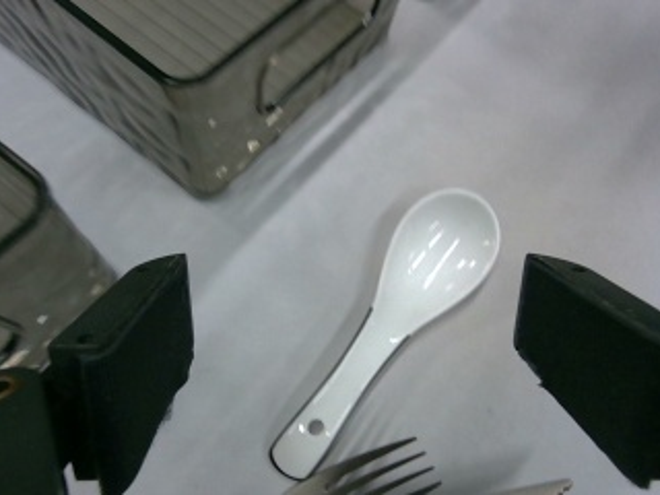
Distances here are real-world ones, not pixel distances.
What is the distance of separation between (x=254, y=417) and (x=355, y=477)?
44 mm

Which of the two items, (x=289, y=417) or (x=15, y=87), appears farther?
(x=15, y=87)

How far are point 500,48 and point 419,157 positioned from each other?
0.098 metres

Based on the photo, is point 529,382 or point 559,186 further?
point 559,186

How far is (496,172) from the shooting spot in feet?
0.755

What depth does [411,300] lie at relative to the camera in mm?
193

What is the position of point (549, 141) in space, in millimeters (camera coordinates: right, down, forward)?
(118, -57, 243)

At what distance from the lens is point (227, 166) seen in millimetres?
188

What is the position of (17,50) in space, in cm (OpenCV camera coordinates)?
(-14.8, -9.3, 20.6)

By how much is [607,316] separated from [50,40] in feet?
0.661

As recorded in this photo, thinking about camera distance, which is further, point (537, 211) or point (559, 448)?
point (537, 211)

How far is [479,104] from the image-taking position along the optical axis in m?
0.246

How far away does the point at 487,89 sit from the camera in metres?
0.251

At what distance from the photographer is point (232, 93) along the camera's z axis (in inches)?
5.97

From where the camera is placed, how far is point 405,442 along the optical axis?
17.5cm

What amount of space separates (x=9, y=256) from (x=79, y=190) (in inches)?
3.70

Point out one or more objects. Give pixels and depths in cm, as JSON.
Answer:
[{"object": "fork", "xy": [378, 471], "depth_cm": 16.9}]

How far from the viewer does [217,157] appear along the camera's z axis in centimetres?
17.6
